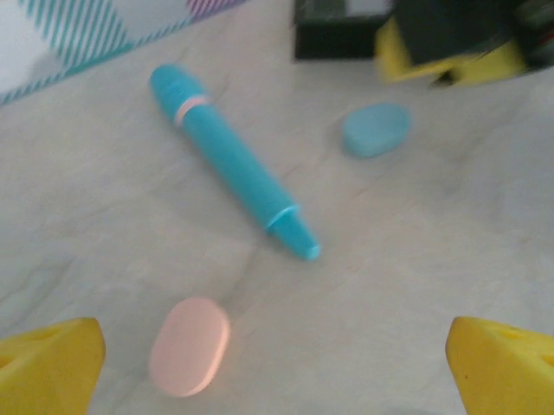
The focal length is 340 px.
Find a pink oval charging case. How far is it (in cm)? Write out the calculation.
Pixel: (191, 341)
Opposite edges: (158, 333), (220, 361)
Size in pixels = sqrt((220 - 158)^2 + (361 - 333)^2) = 68 px
Physical size ≈ 4.3 cm
Distance = focal length * physical size / size in pixels = 340 * 4.3 / 68 = 21.5 cm
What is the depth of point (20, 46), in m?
0.382
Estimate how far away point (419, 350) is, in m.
0.219
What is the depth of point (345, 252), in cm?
25.8
